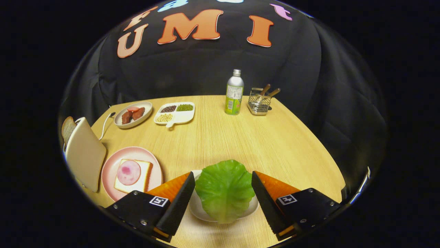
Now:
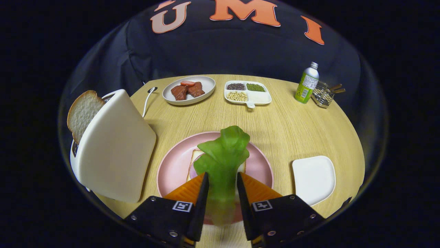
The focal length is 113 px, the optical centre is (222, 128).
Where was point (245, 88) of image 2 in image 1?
[175, 109]
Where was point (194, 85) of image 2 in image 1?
[138, 110]
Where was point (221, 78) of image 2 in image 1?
[163, 102]
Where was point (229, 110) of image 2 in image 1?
[155, 130]
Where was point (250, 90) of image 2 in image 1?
[178, 111]
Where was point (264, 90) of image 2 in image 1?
[191, 109]
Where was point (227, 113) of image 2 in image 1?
[153, 132]
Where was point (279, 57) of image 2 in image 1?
[218, 73]
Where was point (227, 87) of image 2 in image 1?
[161, 110]
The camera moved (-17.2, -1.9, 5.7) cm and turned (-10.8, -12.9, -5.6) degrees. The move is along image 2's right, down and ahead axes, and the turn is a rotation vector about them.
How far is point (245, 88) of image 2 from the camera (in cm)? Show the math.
In image 1: (175, 109)
Lens distortion: too large to triangulate
Depth ~ 38.9 cm
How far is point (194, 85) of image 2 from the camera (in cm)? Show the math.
In image 1: (138, 110)
Lens distortion: too large to triangulate
Depth ~ 40.5 cm
